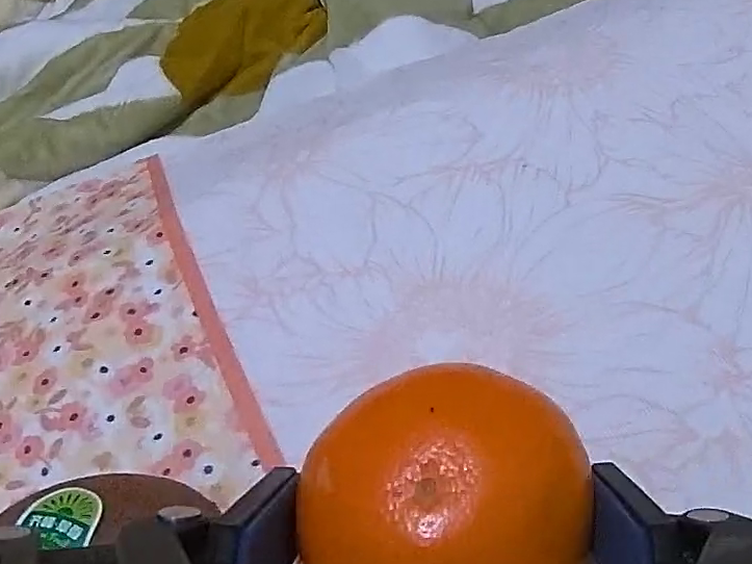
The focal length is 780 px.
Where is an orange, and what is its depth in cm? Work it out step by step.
Location: (446, 495)
Endpoints: (295, 510), (591, 510)
Span in pixels = 591 - 295 = 296 px
Real span ≈ 5.3 cm
Distance = focal length × real span / span in pixels = 780 × 5.3 / 296 = 14.0 cm
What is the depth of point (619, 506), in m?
0.126
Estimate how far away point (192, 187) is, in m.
0.257
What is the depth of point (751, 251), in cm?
21.0
